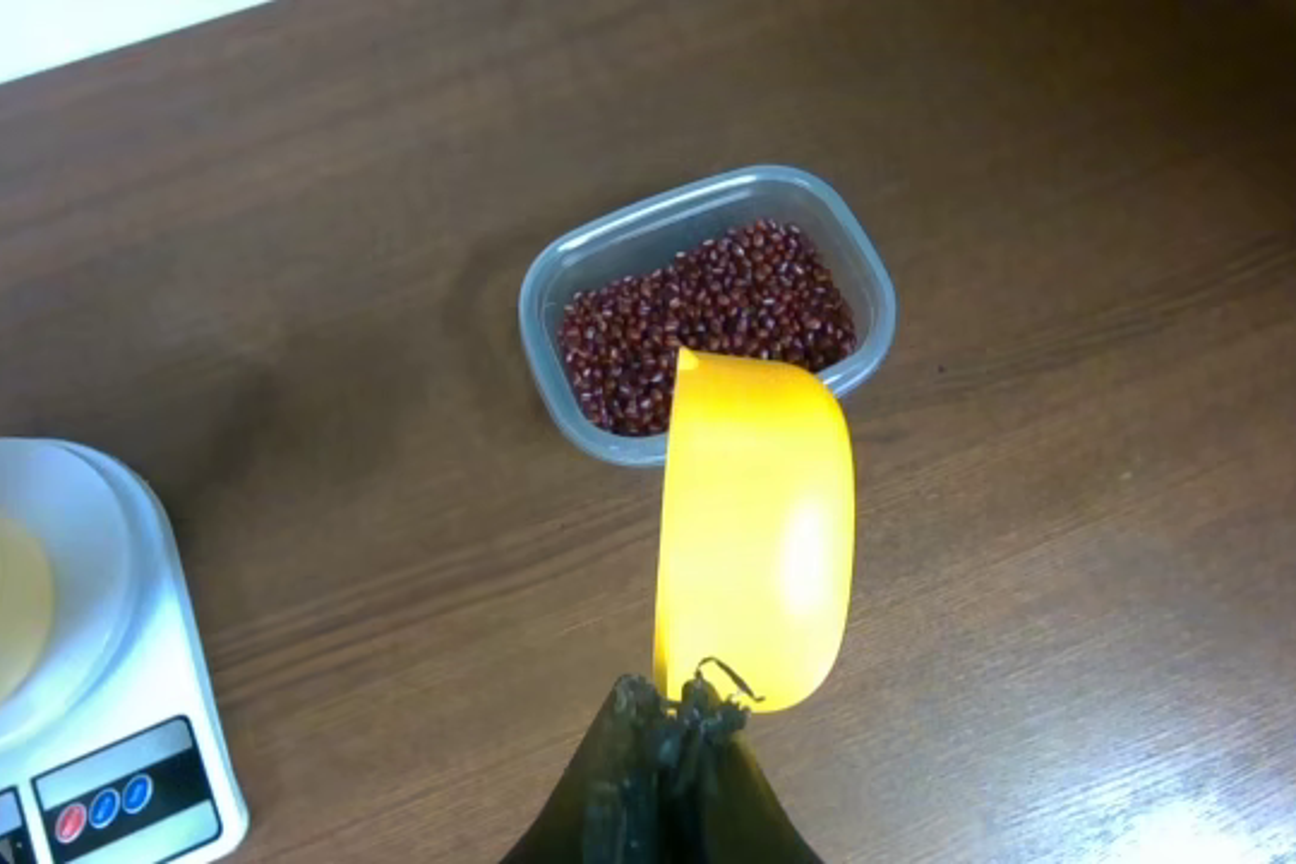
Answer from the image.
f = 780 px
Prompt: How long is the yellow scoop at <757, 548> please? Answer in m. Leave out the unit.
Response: 0.045

